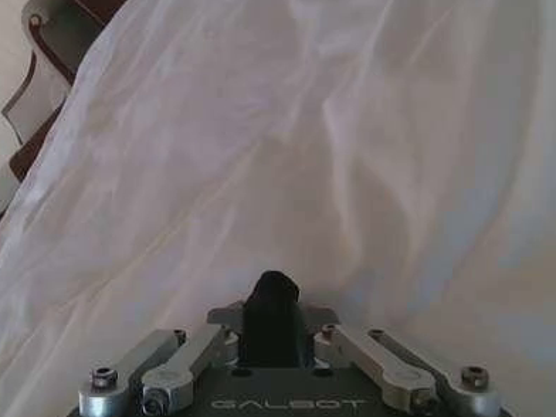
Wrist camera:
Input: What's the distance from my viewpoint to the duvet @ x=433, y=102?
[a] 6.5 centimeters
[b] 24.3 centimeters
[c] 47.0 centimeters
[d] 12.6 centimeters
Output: b
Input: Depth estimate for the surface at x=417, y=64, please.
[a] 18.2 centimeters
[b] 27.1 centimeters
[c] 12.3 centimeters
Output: b
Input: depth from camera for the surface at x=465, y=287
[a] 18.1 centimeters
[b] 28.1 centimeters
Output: a
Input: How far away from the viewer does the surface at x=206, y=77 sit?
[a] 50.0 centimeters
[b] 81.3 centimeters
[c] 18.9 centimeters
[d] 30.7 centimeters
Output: a
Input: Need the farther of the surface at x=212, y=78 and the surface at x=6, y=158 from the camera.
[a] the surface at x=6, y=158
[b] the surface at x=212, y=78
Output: a
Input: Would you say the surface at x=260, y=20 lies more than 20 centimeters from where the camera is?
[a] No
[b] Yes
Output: b
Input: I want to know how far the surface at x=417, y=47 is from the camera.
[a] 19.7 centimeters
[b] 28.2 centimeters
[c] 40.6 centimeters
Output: b
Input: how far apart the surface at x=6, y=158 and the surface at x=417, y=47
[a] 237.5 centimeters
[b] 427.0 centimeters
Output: b
